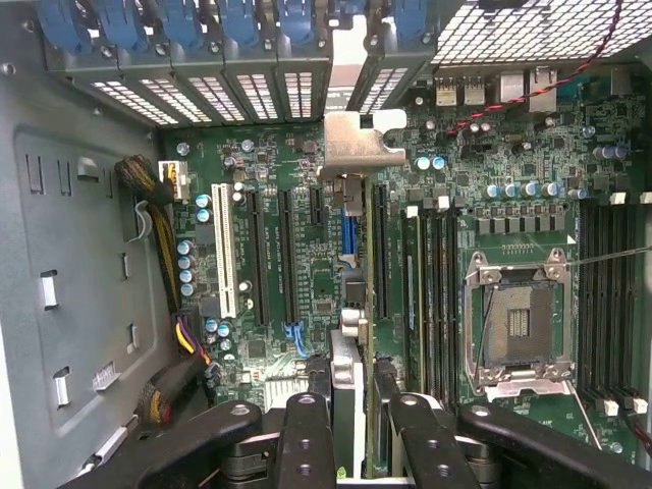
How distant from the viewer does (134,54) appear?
0.490ft

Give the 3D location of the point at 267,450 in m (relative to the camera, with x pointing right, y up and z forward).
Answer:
(-0.014, -0.051, 0.101)

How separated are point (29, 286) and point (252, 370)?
16.2cm

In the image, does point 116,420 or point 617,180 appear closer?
point 116,420

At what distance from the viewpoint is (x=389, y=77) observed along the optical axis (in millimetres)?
180

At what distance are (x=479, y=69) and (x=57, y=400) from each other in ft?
0.865

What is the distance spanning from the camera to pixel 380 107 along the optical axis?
235mm

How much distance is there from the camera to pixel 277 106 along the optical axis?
0.726 feet

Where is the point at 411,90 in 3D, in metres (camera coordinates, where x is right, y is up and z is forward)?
(0.054, 0.100, 0.251)

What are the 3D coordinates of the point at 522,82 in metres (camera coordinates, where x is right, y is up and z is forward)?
(0.117, 0.100, 0.236)

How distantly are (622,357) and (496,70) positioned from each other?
217 mm

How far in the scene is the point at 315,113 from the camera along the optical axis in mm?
241

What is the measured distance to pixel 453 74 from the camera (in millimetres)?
238

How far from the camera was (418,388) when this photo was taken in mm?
272

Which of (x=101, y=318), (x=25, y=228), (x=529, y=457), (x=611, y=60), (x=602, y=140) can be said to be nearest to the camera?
(x=529, y=457)

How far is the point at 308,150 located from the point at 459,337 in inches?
6.44

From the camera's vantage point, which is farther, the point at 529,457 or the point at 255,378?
the point at 255,378

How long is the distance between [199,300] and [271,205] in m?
0.079

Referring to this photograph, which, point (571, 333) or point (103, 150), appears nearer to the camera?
point (103, 150)

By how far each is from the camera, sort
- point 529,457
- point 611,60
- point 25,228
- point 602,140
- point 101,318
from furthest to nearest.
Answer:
point 602,140
point 611,60
point 101,318
point 25,228
point 529,457

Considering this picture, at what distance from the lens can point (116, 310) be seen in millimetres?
198

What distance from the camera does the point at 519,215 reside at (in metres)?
0.271

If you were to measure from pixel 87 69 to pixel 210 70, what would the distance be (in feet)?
0.149
